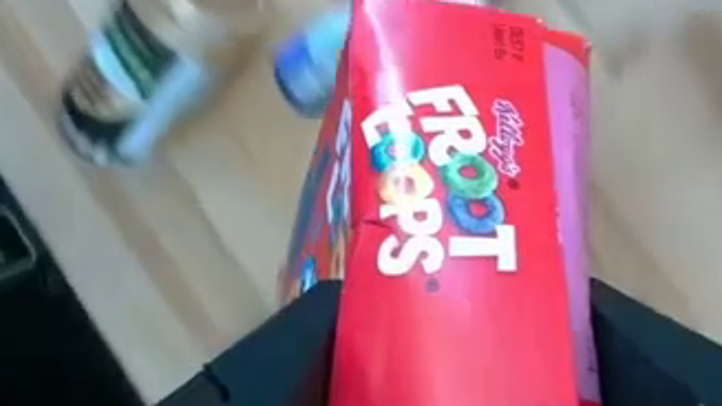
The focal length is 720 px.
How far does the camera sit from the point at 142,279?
17.53 inches

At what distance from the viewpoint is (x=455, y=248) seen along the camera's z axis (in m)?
0.09

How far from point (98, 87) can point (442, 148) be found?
28.3cm

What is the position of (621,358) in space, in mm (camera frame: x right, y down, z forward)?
(31, 19, 85)

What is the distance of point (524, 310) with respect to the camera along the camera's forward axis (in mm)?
85

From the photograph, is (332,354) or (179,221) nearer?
(332,354)

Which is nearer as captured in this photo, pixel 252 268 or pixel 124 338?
pixel 252 268

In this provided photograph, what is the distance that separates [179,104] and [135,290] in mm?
156

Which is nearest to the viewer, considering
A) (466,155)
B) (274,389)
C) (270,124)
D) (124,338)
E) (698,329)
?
(274,389)

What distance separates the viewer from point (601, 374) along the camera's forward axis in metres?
0.09

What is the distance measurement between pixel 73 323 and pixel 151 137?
0.20 metres

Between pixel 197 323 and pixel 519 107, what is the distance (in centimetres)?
36.3

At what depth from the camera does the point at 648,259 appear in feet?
0.94

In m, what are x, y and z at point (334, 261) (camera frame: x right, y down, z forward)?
(-0.004, 0.008, 0.102)

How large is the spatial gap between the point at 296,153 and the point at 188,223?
91 millimetres

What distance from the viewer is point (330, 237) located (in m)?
0.11

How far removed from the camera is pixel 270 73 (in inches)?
14.08

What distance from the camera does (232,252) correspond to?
402 millimetres

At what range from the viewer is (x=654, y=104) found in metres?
0.27

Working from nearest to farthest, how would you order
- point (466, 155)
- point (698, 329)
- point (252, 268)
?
point (466, 155)
point (698, 329)
point (252, 268)

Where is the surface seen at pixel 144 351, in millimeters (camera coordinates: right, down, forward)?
(-136, 94, 462)

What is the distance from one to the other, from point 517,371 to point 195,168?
33.8cm
